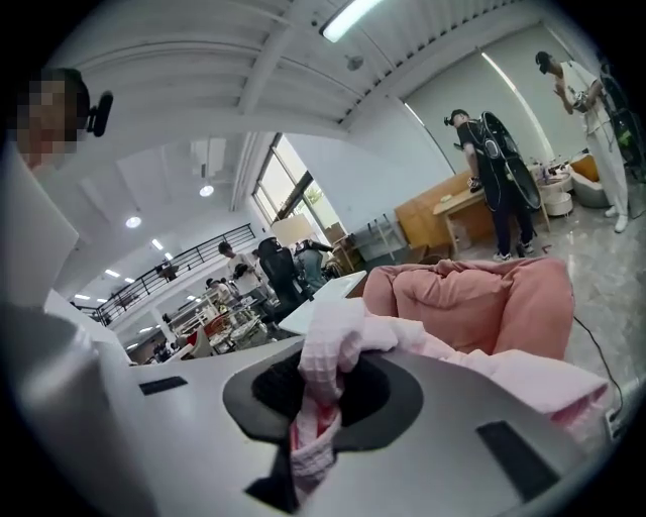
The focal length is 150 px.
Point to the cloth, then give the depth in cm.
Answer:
[332, 347], 6.7 cm

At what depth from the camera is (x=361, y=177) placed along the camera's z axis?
8.663ft

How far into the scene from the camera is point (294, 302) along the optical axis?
1.502m

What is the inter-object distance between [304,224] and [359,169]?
75.33 inches

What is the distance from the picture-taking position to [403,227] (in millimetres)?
2525

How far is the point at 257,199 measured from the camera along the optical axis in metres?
5.185

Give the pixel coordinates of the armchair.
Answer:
[486, 298]

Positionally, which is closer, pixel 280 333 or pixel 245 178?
pixel 280 333

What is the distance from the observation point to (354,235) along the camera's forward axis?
3.115 metres

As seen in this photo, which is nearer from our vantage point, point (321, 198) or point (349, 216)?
point (349, 216)

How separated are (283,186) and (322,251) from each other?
3099 millimetres

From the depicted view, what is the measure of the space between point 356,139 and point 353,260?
236.9cm

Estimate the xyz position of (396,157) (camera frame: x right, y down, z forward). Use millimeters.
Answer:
(1139, -1747, 2119)

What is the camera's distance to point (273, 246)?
58.86 inches

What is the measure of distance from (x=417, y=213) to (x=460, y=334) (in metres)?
2.495

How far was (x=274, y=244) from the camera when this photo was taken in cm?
151.2

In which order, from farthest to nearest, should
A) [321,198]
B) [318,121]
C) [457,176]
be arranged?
[321,198], [318,121], [457,176]

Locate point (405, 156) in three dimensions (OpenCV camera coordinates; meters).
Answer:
(1.261, -1.725, 2.031)

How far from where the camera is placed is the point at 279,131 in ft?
5.163
